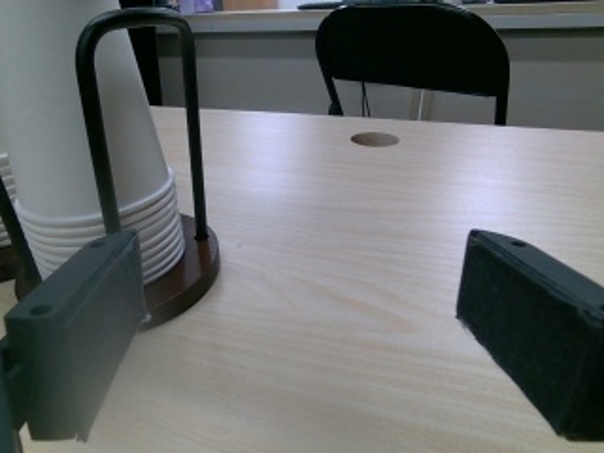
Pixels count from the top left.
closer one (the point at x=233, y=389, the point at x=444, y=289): The point at x=233, y=389.
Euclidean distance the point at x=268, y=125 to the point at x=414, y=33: 20.4in.
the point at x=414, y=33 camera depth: 33.2in.
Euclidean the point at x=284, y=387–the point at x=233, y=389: 0.8in.
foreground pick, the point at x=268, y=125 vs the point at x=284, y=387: The point at x=284, y=387.
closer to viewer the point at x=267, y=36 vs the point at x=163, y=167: The point at x=163, y=167.
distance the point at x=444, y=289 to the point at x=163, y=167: 6.1in.
